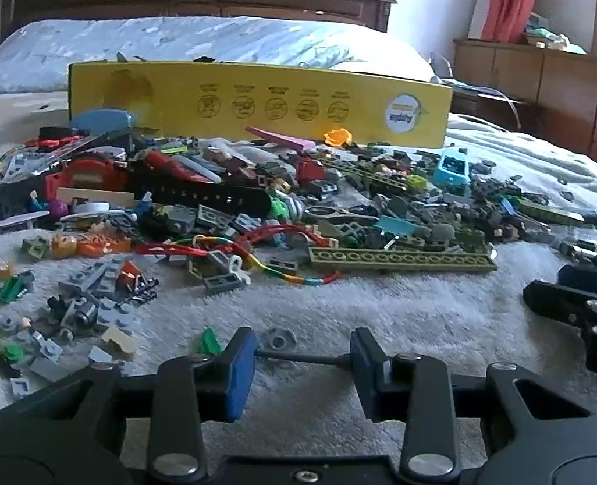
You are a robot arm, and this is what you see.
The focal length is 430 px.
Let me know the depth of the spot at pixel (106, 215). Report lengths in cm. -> around 23.9 cm
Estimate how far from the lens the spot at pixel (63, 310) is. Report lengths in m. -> around 0.168 m
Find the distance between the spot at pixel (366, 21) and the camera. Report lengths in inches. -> around 86.1 in
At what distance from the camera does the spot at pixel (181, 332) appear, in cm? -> around 17.6 cm
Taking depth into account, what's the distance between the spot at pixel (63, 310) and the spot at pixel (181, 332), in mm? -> around 55 mm
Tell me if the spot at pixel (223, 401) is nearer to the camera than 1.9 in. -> no
